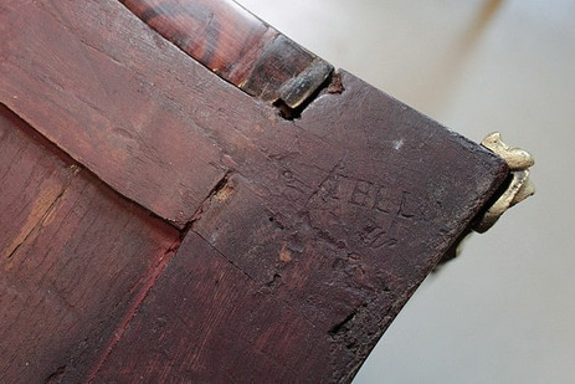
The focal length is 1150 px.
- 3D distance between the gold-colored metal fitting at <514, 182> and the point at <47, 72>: 18.1 cm
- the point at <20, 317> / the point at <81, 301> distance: 2.4 cm
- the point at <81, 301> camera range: 43.5 cm
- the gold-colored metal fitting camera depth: 43.5 cm
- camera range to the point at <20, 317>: 43.6 cm
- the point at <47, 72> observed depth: 43.2 cm
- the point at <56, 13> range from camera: 43.3 cm
